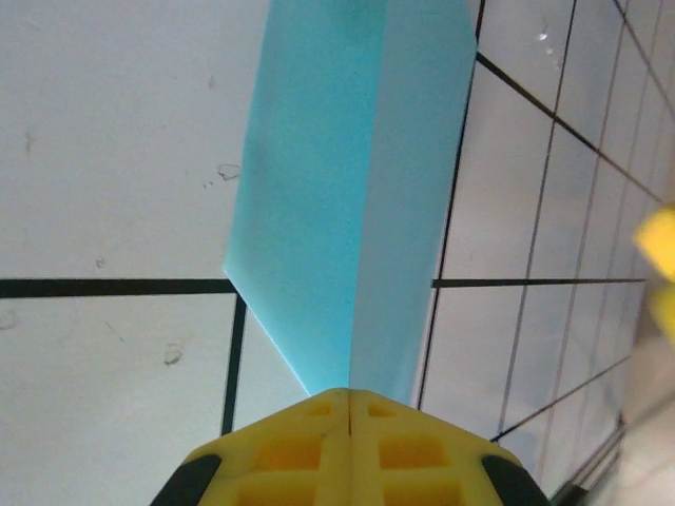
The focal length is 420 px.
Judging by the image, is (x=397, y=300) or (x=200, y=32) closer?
(x=200, y=32)

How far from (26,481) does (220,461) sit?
56 millimetres

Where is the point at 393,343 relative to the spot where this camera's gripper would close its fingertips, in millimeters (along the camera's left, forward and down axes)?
(-22, 72, 1)

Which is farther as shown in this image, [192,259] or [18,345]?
[192,259]

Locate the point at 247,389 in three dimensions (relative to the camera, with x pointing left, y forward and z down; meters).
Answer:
(0.026, 0.122, 0.039)

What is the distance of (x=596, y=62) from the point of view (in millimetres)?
282

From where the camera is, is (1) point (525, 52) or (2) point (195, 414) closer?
(2) point (195, 414)

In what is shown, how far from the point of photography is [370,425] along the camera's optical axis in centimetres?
7.3

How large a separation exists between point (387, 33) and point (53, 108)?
0.325 feet

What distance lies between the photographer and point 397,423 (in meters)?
0.074

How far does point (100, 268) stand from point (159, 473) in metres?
0.057

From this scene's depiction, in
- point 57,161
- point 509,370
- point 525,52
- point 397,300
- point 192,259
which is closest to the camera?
point 57,161

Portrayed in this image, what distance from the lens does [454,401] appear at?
21.4cm

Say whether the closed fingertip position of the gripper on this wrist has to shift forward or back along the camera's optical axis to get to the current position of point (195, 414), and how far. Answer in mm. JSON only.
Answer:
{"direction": "forward", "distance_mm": 18}

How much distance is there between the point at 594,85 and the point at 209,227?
0.298 metres

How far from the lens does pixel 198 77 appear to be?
98 mm

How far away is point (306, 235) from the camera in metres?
0.124

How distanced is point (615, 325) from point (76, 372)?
51.7cm

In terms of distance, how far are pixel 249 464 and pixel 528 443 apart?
0.313 m

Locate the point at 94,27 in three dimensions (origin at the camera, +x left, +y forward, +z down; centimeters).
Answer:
(4.8, 8.2, -4.5)

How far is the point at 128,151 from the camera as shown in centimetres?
9.0

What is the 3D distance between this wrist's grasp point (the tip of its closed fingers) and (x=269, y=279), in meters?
0.042

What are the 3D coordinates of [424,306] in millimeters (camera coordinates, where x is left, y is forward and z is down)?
(-38, 177, 22)

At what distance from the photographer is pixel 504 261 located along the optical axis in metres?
0.229

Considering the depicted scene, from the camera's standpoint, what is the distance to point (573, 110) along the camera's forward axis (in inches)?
10.49

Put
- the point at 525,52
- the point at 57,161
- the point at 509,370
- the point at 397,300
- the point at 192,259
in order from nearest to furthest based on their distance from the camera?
the point at 57,161, the point at 192,259, the point at 397,300, the point at 525,52, the point at 509,370

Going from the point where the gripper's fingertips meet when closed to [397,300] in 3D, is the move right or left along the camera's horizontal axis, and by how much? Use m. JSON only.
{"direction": "right", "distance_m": 0.022}
